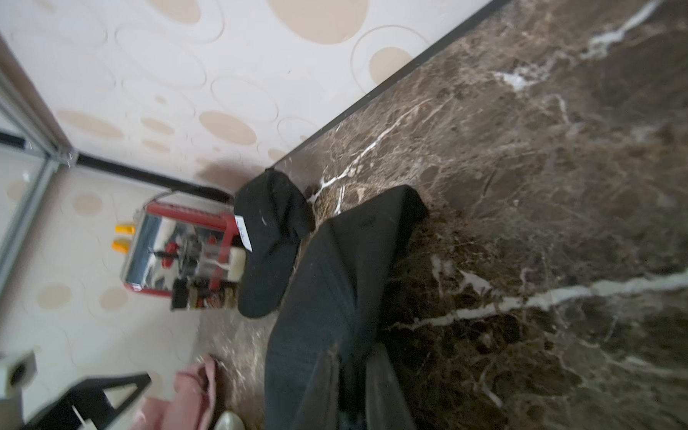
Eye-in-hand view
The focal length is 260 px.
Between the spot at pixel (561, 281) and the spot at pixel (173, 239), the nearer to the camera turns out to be the spot at pixel (561, 281).
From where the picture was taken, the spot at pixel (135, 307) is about 30 inches away.
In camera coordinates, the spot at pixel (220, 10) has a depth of 11 inches.
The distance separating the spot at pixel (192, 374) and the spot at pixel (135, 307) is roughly 15 inches.
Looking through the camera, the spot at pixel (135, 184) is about 31 inches away.
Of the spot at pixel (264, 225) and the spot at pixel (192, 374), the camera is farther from the spot at pixel (192, 374).
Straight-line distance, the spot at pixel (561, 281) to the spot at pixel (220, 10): 15 inches.
